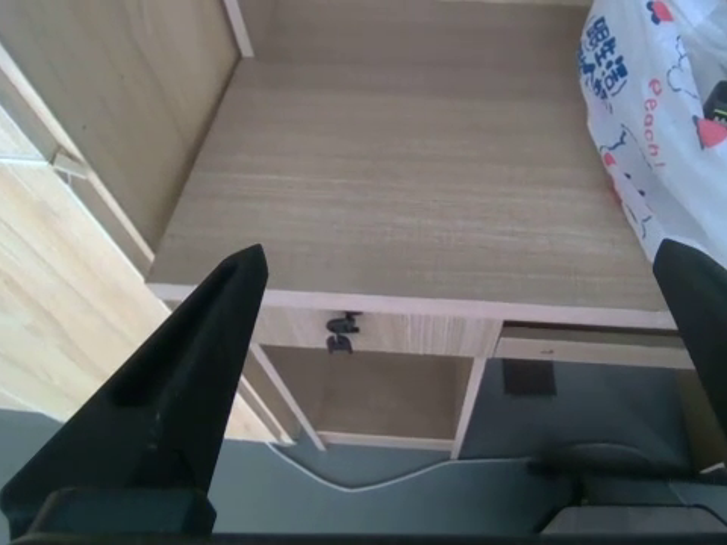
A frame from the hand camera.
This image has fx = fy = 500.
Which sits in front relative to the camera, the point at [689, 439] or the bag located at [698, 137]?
bag located at [698, 137]
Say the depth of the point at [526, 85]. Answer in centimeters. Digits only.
54.6
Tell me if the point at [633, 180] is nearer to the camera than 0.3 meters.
no
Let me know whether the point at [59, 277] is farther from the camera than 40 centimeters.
yes
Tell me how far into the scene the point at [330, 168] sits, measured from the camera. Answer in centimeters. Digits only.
49.0
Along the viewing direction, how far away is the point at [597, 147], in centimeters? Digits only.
46.6
